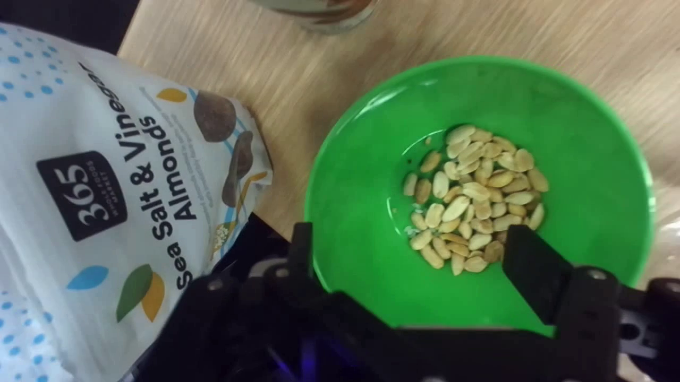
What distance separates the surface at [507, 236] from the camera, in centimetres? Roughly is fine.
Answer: 16 centimetres.
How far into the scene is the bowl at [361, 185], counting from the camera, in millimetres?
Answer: 240 millimetres.
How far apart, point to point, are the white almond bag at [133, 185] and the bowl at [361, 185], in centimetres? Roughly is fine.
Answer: 12 centimetres.
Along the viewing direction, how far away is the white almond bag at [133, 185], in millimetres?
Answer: 166 millimetres.
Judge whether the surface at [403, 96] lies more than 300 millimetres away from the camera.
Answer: No.
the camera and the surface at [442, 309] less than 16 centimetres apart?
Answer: No.
